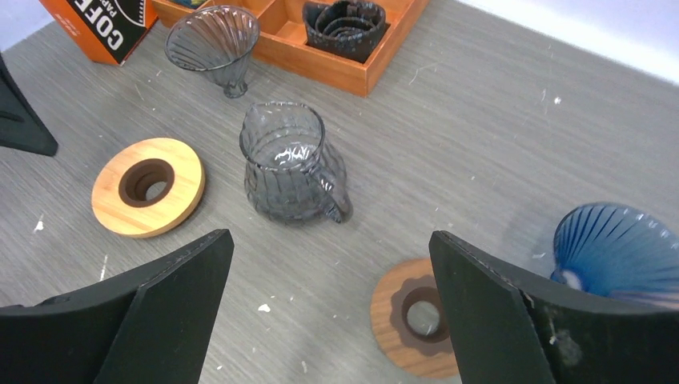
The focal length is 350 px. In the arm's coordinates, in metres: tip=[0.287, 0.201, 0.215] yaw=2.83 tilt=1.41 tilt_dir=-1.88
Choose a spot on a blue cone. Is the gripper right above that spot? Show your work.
Blue cone: at (616, 247)
Spot straight below the gripper: (342, 324)
Gap right in the picture ~ 0.231 m
Gap up in the picture ~ 0.046 m
Picture right, in the arm's axes = (cos(yaw), sin(yaw)) = (cos(2.83), sin(2.83)) = (-0.952, 0.307)
Picture up, in the arm's axes = (-sin(yaw), cos(yaw)) = (-0.307, -0.952)
Move = gap right * picture right + gap up * picture up = 0.231 * (-0.952, 0.307) + 0.046 * (-0.307, -0.952) = (-0.234, 0.027) m
New position = tip + move = (0.287, 0.201) + (-0.234, 0.027) = (0.053, 0.228) m
Length of the move = sqrt((-0.234)**2 + 0.027**2) = 0.236 m
Lined up (within 0.02 m)? 0.236 >= 0.02, so no
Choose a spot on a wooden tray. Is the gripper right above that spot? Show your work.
Wooden tray: at (283, 51)
Spot straight below the gripper: (342, 324)
Gap right in the picture ~ -0.068 m
Gap up in the picture ~ 0.325 m
Picture right, in the arm's axes = (cos(yaw), sin(yaw)) = (cos(2.83), sin(2.83)) = (-0.952, 0.307)
Picture up, in the arm's axes = (-sin(yaw), cos(yaw)) = (-0.307, -0.952)
Move = gap right * picture right + gap up * picture up = -0.068 * (-0.952, 0.307) + 0.325 * (-0.307, -0.952) = (-0.035, -0.330) m
New position = tip + move = (0.287, 0.201) + (-0.035, -0.330) = (0.252, -0.129) m
Length of the move = sqrt((-0.035)**2 + (-0.330)**2) = 0.332 m
Lined up (within 0.02 m)? 0.332 >= 0.02, so no
